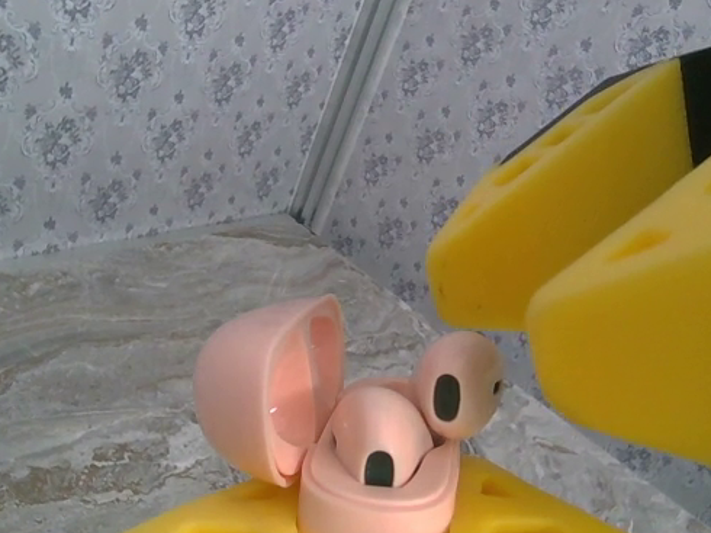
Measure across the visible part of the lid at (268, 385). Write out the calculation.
Real span ≈ 2.4 cm
Opposite edges: (268, 307), (268, 481)
Span in pixels = 481 − 307 = 174 px
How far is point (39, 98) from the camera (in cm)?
46.1
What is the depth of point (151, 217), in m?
0.629
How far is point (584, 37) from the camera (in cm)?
59.7
